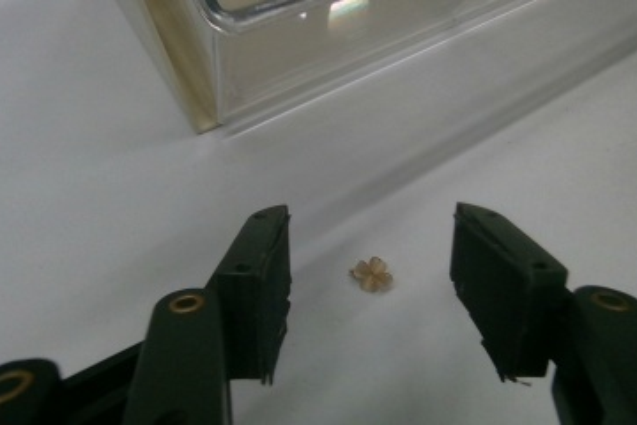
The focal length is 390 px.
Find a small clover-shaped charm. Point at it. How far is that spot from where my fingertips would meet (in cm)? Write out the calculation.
Where the fingertips would meet: pixel (363, 238), depth ~ 11.4 cm
Small clover-shaped charm: pixel (370, 273), depth ~ 13.2 cm
Forward = object depth - fingertip depth = 13.2 - 11.4 = 1.8 cm
Right of the fingertips ~ 0.4 cm
Down from the fingertips ~ 1.3 cm
Total distance = sqrt(forward**2 + right**2 + down**2) = sqrt(1.8**2 + 0.4**2 + 1.3**2) = 2.3 cm
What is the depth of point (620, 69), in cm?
18.7
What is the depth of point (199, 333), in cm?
6.0
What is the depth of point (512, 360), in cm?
7.4
